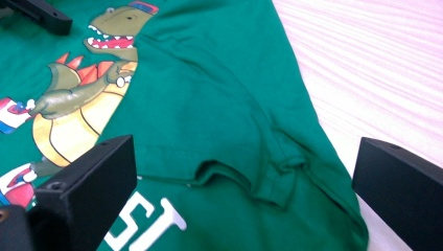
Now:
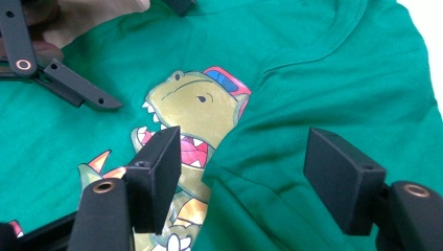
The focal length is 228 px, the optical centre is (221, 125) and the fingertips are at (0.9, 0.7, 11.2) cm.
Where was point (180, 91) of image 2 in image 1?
[114, 17]
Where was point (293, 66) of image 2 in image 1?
out of view
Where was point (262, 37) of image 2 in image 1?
out of view
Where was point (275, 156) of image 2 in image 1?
[177, 28]
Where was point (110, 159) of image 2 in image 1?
[70, 55]
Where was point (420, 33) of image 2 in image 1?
out of view
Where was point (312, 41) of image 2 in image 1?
out of view
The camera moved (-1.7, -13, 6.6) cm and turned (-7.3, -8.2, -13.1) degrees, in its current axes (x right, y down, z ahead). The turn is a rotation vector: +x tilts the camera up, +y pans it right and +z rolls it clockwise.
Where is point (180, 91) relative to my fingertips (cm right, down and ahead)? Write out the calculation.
Same point in image 1: (114, 17)
Lens distortion: small
Corrected for the turn = (114, 17) rotated by (7.3, 8.2, 13.1) degrees = (175, -33)
Shift in y = -33 - 91 = -124 px
Pixels from centre = -33 - 125 = -158 px
Depth = (focal length * move down - pixels from centre * move ahead) / shift = (228 * (-13) - (-158) * 6.6) / (-124) = (-2964 - (-1042.8)) / (-124) = -1921.2 / (-124) = 15.5 cm
Right of the camera = (x - centre x) * depth / focal length = (180 - 221) * 15.5 / 228 = -2.8 cm
Down from the camera = (y - centre y) * depth / focal length = (91 - 125) * 15.5 / 228 = -2.3 cm
From the fingertips = (right, down, depth) - fingertips = (-2.8, -2.3, 15.5) - (0.9, 0.7, 11.2) = (-3.7, -3.0, 4.3) cm
Is that point where the fingertips would close? no
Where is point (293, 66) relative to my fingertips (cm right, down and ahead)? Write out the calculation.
Same point in image 1: out of view, so can't triangulate
Depth by eye ~ 15.4 cm
Right of the camera = (x - centre x) * depth / focal length = (293 - 221) * 15.4 / 228 = 4.9 cm
Down from the camera = (y - centre y) * depth / focal length = (66 - 125) * 15.4 / 228 = -4.0 cm
From the fingertips = (right, down, depth) - fingertips = (4.9, -4.0, 15.4) - (0.9, 0.7, 11.2) = (4.0, -4.7, 4.2) cm
Is that point where the fingertips would close? no
